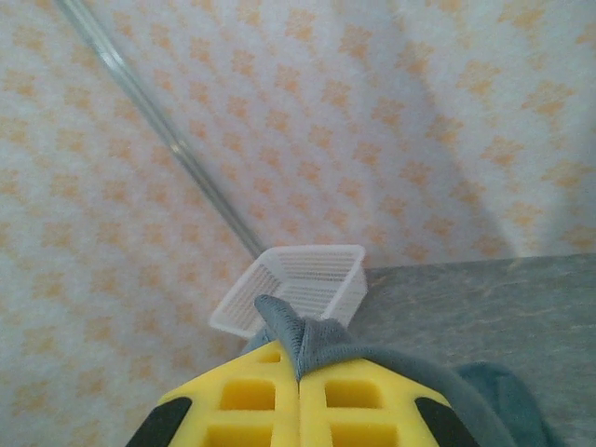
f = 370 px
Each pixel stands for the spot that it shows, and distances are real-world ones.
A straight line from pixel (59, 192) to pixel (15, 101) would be 7 in long.
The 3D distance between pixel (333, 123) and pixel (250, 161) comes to 10 in.
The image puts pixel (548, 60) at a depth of 18 in.
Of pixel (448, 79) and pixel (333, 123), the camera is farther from pixel (333, 123).
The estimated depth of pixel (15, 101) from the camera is 25 in.
